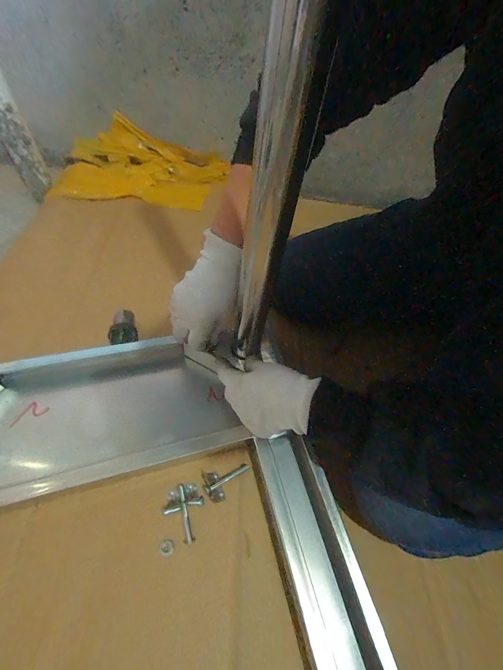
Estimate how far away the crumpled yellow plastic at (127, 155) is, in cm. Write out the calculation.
Edge pixels: (70, 152), (228, 169)
Physical size ≈ 35.0 cm
Size in pixels = √((228 − 70)² + (169 − 152)²) = 159 px
Focal length ≈ 290 px
Depth = focal length × physical size ÷ size in pixels = 290 × 35.0 ÷ 159 = 63.8 cm
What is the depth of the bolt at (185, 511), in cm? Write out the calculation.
Edge pixels: (183, 484), (190, 544)
Physical size ≈ 6.6 cm
Size in pixels = √((190 − 183)² + (544 − 484)²) = 60 px
Depth = focal length × physical size ÷ size in pixels = 290 × 6.6 ÷ 60 = 31.9 cm
